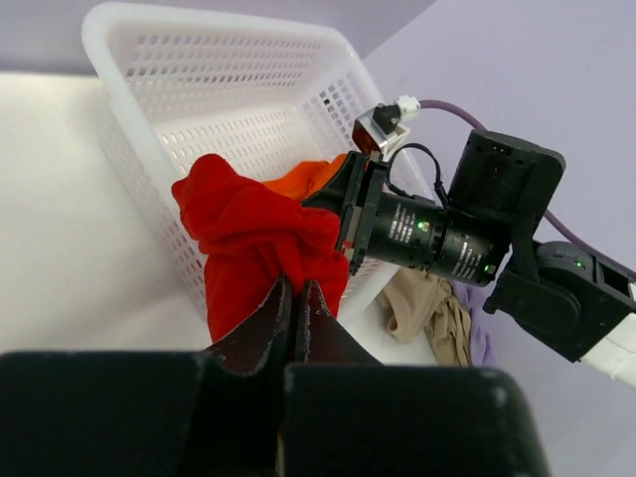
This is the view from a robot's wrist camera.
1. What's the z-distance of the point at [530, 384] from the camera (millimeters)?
Close to 620 millimeters.
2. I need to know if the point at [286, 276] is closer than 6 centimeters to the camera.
No
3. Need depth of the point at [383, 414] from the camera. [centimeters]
Maybe 3.1 centimeters.
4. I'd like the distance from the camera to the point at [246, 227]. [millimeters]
138 millimeters from the camera.
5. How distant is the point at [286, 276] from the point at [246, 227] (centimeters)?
2.2 centimeters
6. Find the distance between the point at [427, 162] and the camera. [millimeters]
It's about 607 millimeters away.
